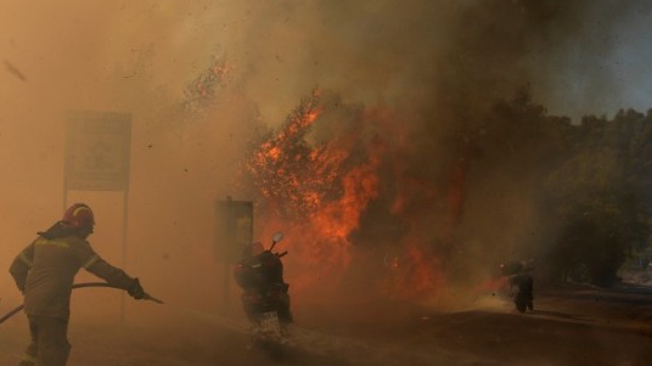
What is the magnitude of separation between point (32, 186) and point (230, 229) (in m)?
5.80

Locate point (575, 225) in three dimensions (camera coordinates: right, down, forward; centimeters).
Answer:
(1286, 219, 4263)

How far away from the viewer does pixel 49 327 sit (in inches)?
230

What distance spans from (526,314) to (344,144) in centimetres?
676

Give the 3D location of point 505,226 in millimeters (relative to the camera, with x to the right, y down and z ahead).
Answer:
(7086, 1738, 32413)

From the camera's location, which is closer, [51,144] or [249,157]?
[51,144]

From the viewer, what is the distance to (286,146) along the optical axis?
76.4 ft

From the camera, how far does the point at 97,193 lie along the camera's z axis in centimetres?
1795

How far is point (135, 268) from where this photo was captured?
17.6m

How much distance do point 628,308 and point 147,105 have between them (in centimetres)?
1470

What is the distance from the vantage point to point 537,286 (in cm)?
3782

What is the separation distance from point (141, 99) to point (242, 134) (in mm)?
4200

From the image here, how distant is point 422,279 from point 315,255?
375cm

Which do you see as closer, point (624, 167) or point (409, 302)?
point (409, 302)

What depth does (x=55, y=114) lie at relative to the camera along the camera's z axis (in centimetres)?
1678

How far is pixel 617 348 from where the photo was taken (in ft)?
39.2

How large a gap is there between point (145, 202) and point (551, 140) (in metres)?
21.5

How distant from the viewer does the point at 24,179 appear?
646 inches

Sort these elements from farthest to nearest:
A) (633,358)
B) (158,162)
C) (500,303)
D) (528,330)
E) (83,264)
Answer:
(500,303)
(158,162)
(528,330)
(633,358)
(83,264)

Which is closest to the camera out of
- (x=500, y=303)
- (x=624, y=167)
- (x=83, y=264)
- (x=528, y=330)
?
(x=83, y=264)

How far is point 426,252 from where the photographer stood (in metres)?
22.7

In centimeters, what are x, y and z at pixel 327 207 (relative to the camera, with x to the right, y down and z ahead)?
(2, 65, 2096)

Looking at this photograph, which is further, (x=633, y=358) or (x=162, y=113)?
(x=162, y=113)
